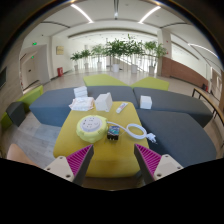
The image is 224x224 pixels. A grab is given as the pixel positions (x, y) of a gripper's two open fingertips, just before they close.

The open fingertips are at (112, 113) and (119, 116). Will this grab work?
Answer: No

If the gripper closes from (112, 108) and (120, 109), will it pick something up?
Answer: No

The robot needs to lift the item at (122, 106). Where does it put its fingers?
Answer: [[119, 104], [125, 110]]

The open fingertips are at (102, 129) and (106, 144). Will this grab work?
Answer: No

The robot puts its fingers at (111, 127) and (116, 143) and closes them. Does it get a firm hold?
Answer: Yes

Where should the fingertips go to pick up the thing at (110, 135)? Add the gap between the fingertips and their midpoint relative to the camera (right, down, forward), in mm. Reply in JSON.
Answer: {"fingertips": [[106, 133], [121, 135]], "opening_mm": 68, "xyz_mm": [7, 97, 366]}

